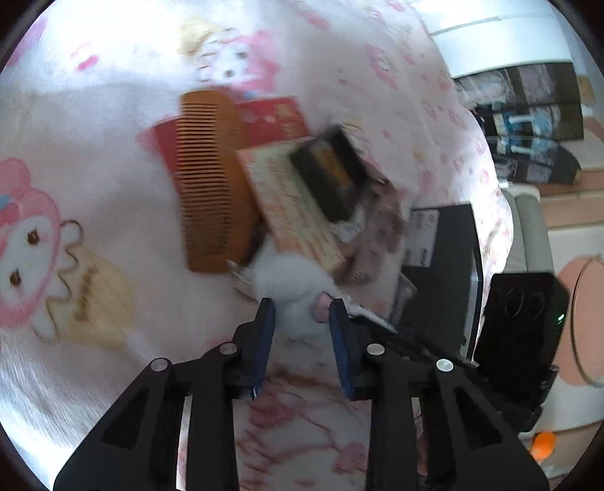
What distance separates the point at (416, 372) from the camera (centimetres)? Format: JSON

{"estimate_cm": 6.6}

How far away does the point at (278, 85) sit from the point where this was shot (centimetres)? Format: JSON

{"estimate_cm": 15.9}

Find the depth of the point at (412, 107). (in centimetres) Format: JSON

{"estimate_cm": 32.8}

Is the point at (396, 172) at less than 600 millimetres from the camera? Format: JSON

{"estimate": true}

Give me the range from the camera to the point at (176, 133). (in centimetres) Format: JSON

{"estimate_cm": 11.1}

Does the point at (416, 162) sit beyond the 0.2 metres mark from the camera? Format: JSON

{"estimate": true}

